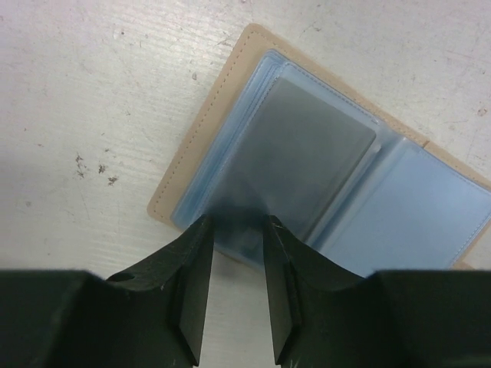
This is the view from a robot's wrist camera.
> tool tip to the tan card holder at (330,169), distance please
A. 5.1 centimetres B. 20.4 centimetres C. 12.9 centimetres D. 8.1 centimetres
A.
